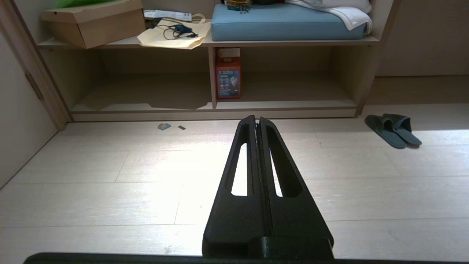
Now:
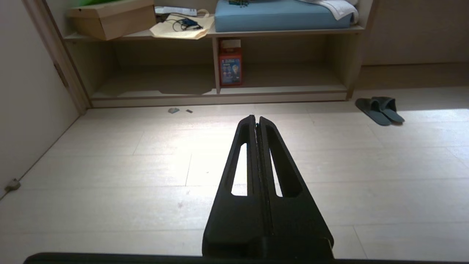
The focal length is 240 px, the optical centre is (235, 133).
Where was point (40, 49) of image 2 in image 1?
[7, 57]
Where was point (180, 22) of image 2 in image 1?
[172, 28]
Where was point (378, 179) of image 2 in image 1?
[399, 218]
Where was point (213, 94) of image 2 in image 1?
[208, 108]
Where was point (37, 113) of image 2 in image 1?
[3, 132]
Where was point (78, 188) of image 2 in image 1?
[47, 226]
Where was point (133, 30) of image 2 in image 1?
[118, 37]
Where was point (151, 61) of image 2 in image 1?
[141, 68]
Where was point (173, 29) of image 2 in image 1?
[163, 36]
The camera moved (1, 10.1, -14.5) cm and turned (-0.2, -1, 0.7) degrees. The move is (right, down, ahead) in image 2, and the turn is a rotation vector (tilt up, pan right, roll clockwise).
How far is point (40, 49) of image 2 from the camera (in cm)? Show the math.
Match in image 1: (7, 57)
Lens distortion: small
Corrected for the turn = (7, 57) rotated by (0.2, 1, -0.7) degrees = (14, 60)
Shift in x = 14 - 40 = -26 px
Pixels from centre = 14 - 235 = -221 px
Depth = (focal length * move right - pixels from centre * move ahead) / shift = (240 * 1 - (-221) * (-14.5)) / (-26) = (240 - 3204.5) / (-26) = -2964.5 / (-26) = 114.0 cm
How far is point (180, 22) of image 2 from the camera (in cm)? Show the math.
Match in image 1: (172, 28)
Lens distortion: small
Corrected for the turn = (172, 28) rotated by (0.2, 1, -0.7) degrees = (175, 28)
Shift in y = 28 - 22 = 6 px, too small to triangulate
Depth: about 134.8 cm
